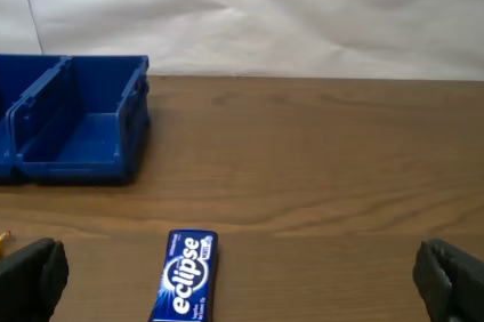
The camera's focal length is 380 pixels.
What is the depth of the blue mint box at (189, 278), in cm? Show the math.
Actual size ≈ 3.7 cm
Opposite edges: (161, 276), (214, 281)
Apparent size = √((214 - 161)² + (281 - 276)²) = 53 px
Distance from the camera = focal length × actual size / apparent size = 380 × 3.7 / 53 = 26.5 cm
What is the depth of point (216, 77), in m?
0.621
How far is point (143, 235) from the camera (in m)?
0.320
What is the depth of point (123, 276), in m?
0.285
